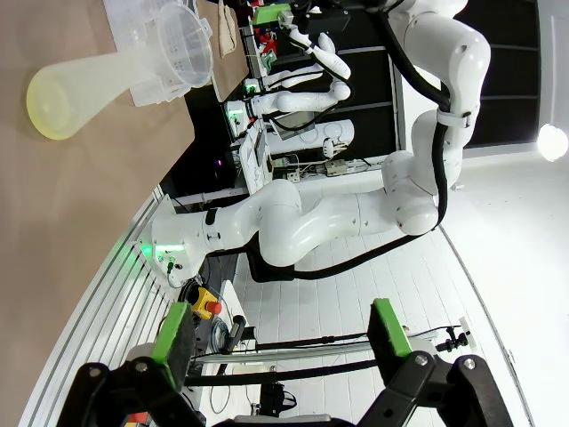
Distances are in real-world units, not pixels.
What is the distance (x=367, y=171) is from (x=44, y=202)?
5.128 metres

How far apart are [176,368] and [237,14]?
13.664ft

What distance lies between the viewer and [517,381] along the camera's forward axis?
1.853 meters

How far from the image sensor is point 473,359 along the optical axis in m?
0.095

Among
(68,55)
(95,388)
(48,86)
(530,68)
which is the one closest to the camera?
(95,388)

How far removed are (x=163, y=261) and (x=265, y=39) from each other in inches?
149.34

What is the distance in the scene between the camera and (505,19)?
10.825 feet

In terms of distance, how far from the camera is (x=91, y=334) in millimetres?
519

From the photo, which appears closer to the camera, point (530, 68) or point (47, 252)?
point (47, 252)

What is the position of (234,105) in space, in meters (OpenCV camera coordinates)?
(-0.287, -0.667, 1.797)

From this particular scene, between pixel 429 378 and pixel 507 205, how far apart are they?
444.0cm

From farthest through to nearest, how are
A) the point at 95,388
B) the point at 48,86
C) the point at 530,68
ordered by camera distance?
the point at 530,68, the point at 48,86, the point at 95,388

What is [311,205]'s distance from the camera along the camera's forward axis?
15.422 feet

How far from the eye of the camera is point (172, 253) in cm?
79.9

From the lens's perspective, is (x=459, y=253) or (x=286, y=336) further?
(x=459, y=253)

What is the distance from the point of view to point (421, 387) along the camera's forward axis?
0.088 m

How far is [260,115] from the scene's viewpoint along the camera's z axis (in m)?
1.834

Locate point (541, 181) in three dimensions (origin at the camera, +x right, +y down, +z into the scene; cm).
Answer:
(381.4, -54.9, 362.7)

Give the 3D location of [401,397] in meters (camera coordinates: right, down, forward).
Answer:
(0.036, 0.055, 0.084)

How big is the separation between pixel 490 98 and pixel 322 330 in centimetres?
429.6

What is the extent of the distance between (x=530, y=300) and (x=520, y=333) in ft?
1.351

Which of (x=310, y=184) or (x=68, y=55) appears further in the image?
(x=310, y=184)

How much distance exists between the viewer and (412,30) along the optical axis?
380 mm
